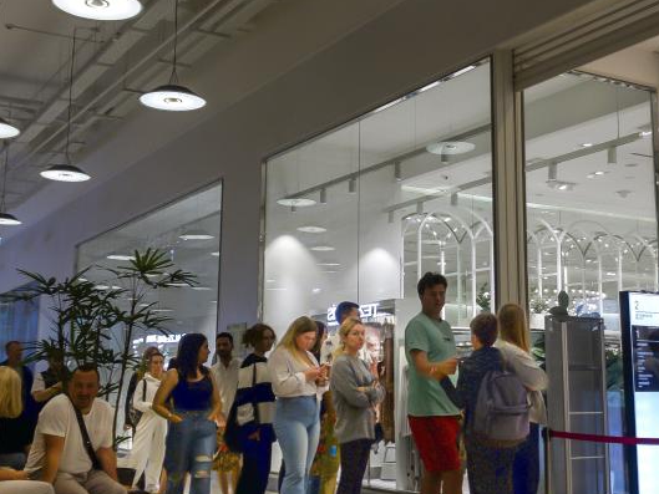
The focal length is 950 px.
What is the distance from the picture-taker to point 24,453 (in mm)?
6571

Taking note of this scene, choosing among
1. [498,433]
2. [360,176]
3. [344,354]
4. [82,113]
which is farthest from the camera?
[82,113]

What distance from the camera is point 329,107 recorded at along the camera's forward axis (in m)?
9.13

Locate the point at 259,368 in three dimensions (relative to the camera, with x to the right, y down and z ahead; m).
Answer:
(-0.47, 0.83, 6.55)

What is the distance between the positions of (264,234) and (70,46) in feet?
15.6

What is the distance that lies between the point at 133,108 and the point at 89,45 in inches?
69.7

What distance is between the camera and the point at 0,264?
22.8 meters

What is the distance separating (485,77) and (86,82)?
7.58 m

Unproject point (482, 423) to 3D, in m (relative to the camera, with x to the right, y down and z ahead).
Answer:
(0.79, 0.92, 4.89)

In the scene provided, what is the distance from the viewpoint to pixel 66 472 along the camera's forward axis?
4.94 meters

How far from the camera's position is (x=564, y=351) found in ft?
21.6

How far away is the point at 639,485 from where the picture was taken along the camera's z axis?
21.7 feet

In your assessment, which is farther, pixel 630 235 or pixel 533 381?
pixel 630 235

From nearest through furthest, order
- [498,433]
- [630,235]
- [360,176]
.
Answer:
[498,433] < [630,235] < [360,176]

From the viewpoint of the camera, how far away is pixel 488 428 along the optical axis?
4883 millimetres

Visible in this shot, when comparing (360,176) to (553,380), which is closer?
(553,380)

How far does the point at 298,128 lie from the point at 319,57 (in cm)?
75

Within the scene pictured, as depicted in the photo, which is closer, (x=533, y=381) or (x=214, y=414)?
(x=533, y=381)

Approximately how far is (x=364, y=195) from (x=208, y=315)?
147 inches

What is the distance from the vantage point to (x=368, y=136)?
864 centimetres

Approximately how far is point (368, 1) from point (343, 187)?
5.68 ft

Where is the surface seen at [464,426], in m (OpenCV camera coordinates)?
(0.73, 0.97, 5.10)

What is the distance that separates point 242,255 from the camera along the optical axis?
425 inches
